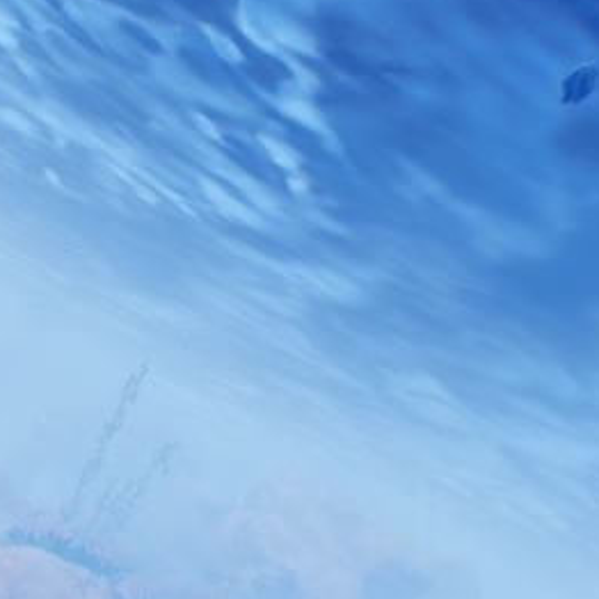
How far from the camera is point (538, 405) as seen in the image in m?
22.0

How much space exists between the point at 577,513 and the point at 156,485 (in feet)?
88.7

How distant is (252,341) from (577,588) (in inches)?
1377

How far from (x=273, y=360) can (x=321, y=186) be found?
1832 cm

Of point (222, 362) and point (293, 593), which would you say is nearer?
point (293, 593)

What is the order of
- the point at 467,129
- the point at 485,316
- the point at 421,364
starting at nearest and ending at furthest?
the point at 467,129, the point at 485,316, the point at 421,364

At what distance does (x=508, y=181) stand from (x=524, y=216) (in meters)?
0.99

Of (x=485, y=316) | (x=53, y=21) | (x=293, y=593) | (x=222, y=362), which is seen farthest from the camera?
(x=222, y=362)

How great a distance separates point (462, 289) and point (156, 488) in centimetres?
3717

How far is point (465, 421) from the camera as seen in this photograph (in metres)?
27.3

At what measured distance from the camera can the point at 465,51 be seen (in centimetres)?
1000

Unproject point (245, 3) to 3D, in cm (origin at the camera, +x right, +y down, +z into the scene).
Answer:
(-88, -444, 1082)

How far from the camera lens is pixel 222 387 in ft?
157

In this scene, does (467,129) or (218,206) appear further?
(218,206)

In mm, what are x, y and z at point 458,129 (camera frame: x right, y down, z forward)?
(2279, -2608, 11615)

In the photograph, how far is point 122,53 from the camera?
13.7 meters

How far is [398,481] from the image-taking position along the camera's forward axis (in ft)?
158

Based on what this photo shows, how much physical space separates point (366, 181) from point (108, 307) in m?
29.1

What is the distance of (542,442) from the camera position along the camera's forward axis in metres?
25.2

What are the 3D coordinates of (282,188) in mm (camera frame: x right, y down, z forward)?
(-510, -2462, 16191)

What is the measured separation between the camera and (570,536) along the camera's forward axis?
37.7 m

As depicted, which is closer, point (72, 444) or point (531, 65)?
point (531, 65)

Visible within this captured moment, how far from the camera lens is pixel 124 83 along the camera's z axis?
14776 millimetres
